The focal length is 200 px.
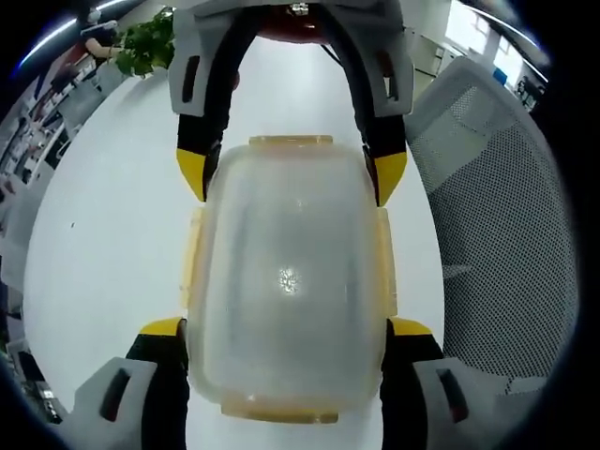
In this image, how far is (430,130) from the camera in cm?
21.8

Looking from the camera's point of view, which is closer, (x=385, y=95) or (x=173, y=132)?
(x=385, y=95)

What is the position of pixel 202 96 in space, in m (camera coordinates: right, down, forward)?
(-0.048, -0.069, 0.079)

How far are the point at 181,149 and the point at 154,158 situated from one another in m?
0.217

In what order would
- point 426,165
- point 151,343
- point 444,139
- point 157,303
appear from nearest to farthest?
point 151,343
point 157,303
point 444,139
point 426,165

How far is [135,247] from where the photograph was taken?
7.47 inches

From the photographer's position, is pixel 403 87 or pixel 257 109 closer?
pixel 403 87

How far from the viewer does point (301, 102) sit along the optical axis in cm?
27.2

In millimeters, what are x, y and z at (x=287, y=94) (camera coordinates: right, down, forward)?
(-11, -229, 286)

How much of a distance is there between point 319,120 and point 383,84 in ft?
0.657

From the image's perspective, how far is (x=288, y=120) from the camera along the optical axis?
0.833 ft

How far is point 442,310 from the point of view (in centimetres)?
14.5

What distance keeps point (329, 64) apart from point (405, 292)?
0.487 metres

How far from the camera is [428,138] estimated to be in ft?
0.734

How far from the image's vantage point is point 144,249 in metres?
0.188

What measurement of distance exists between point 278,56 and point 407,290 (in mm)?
575

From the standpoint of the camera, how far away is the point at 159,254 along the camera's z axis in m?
0.184

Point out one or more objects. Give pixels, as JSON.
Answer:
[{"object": "grey mesh office chair", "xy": [497, 216]}, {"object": "green plant", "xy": [145, 42]}, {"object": "white table", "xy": [103, 234]}, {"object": "clear plastic food container", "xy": [286, 272]}]
